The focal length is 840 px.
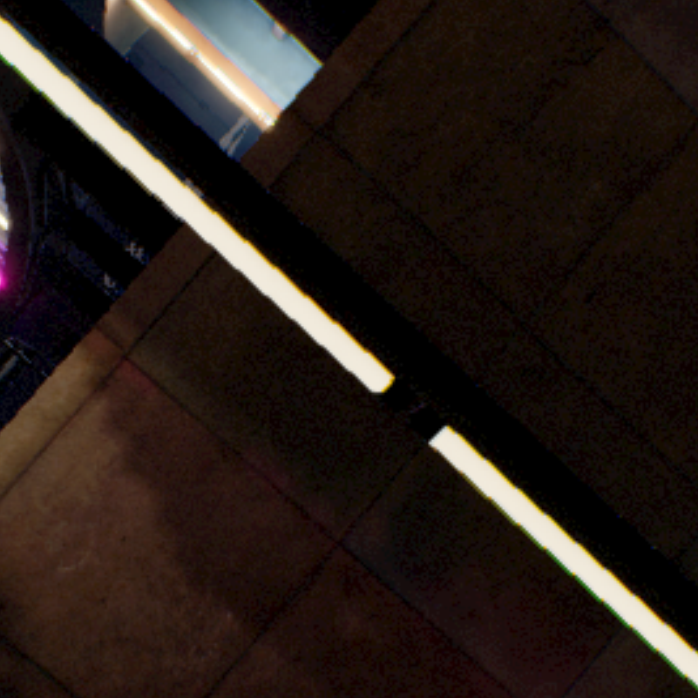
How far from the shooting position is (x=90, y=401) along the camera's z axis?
4.05m

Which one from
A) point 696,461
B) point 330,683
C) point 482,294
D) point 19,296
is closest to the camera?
point 330,683

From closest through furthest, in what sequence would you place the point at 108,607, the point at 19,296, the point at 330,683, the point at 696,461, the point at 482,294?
the point at 108,607
the point at 330,683
the point at 482,294
the point at 696,461
the point at 19,296

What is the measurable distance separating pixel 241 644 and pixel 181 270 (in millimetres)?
1966

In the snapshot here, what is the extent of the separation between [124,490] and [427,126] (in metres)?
2.46

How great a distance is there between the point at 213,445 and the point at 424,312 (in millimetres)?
1321

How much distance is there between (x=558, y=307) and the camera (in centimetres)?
481

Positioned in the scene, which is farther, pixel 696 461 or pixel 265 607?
pixel 696 461

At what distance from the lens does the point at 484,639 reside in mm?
4627

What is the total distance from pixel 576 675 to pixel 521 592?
576 mm

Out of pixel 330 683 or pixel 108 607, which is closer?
pixel 108 607

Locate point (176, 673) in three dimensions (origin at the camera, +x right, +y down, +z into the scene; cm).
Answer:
(-90, 169, 413)

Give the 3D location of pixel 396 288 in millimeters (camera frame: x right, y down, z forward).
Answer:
(203, -296, 4550)

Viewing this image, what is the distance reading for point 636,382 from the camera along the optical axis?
4.93m

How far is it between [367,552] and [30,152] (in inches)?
164

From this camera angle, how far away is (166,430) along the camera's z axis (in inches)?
164

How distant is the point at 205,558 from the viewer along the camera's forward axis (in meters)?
4.19

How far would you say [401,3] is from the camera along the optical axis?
461 cm

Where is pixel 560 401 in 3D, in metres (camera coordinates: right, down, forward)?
(1.09, 0.31, 4.80)

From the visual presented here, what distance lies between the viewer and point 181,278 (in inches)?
166

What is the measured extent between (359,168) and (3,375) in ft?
25.4

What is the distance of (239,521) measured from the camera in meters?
4.26

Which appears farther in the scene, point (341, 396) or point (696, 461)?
point (696, 461)
